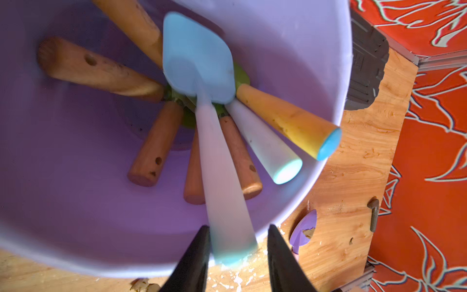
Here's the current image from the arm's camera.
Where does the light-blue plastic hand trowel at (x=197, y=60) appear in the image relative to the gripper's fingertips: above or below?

Above

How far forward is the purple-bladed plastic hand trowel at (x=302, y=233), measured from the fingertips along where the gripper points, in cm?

Roughly 20.6 centimetres

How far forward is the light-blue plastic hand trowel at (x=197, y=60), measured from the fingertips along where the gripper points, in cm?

Roughly 7.6 centimetres

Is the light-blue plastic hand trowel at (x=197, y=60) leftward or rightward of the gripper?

Left

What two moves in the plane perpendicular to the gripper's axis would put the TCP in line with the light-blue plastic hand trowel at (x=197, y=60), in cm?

Left by 3.0 centimetres; up by 8.3 centimetres

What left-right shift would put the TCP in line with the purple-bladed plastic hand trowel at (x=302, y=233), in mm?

Right by 166 millimetres

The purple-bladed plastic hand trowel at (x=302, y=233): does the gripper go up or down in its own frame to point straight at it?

Down

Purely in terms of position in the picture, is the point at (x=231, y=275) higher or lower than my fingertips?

Lower

